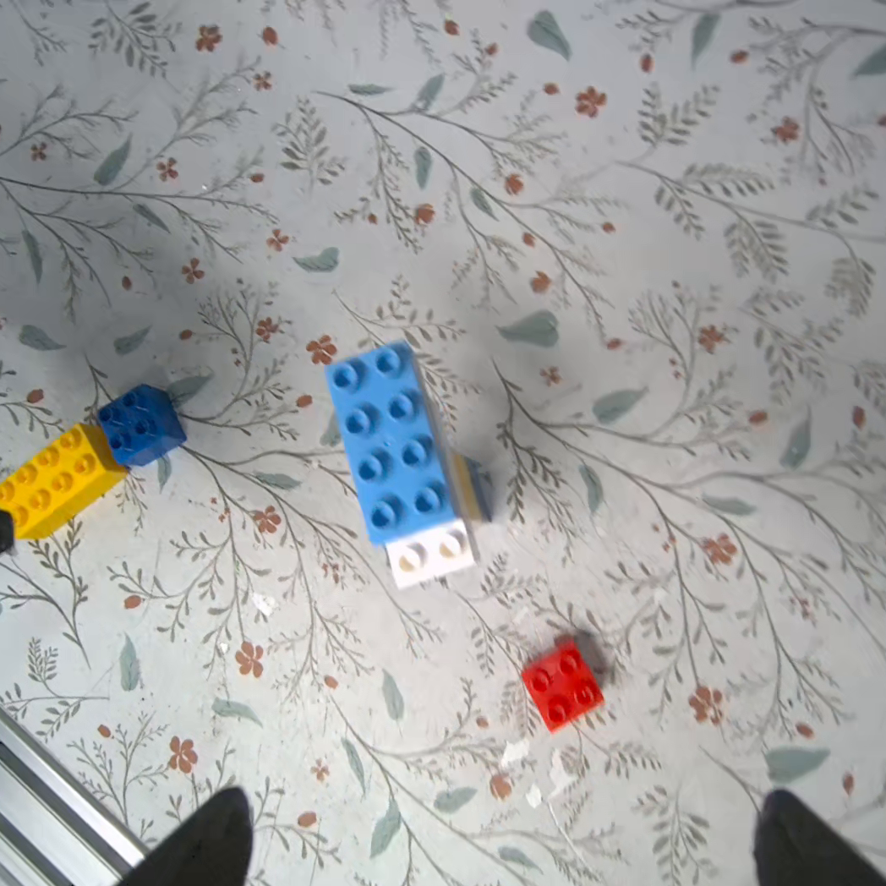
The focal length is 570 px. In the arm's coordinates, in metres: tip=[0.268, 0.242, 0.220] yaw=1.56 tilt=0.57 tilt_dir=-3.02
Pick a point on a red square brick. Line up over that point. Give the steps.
Red square brick: at (561, 683)
Spot straight below the gripper: (545, 639)
Error right in the picture ≈ 0.009 m
Error up in the picture ≈ -0.017 m
Picture right, in the arm's axes = (cos(yaw), sin(yaw)) = (cos(1.56), sin(1.56)) = (0.011, 1.000)
Picture up, in the arm's axes = (-sin(yaw), cos(yaw)) = (-1.000, 0.011)
Move = error right * picture right + error up * picture up = 0.009 * (0.011, 1.000) + (-0.017) * (-1.000, 0.011) = (0.017, 0.009) m
New position = tip + move = (0.268, 0.242) + (0.017, 0.009) = (0.285, 0.251) m
Distance to move = sqrt(0.017^2 + 0.009^2) = 0.019 m
Lined up before moving (within 0.02 m)? 0.019 < 0.02, so yes
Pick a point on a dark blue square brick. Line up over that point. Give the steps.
Dark blue square brick: at (141, 423)
Spot straight below the gripper: (545, 639)
Error right in the picture ≈ -0.222 m
Error up in the picture ≈ 0.108 m
Picture right, in the arm's axes = (cos(yaw), sin(yaw)) = (cos(1.56), sin(1.56)) = (0.011, 1.000)
Picture up, in the arm's axes = (-sin(yaw), cos(yaw)) = (-1.000, 0.011)
Move = error right * picture right + error up * picture up = -0.222 * (0.011, 1.000) + 0.108 * (-1.000, 0.011) = (-0.110, -0.221) m
New position = tip + move = (0.268, 0.242) + (-0.110, -0.221) = (0.158, 0.021) m
Distance to move = sqrt((-0.110)^2 + (-0.221)^2) = 0.247 m
Lined up before moving (within 0.02 m)? 0.247 >= 0.02, so no
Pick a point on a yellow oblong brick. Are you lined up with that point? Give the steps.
Yellow oblong brick: at (57, 478)
Spot straight below the gripper: (545, 639)
Error right in the picture ≈ -0.270 m
Error up in the picture ≈ 0.079 m
Picture right, in the arm's axes = (cos(yaw), sin(yaw)) = (cos(1.56), sin(1.56)) = (0.011, 1.000)
Picture up, in the arm's axes = (-sin(yaw), cos(yaw)) = (-1.000, 0.011)
Move = error right * picture right + error up * picture up = -0.270 * (0.011, 1.000) + 0.079 * (-1.000, 0.011) = (-0.082, -0.269) m
New position = tip + move = (0.268, 0.242) + (-0.082, -0.269) = (0.186, -0.027) m
Distance to move = sqrt((-0.082)^2 + (-0.269)^2) = 0.281 m
Lined up (within 0.02 m)? 0.281 >= 0.02, so no
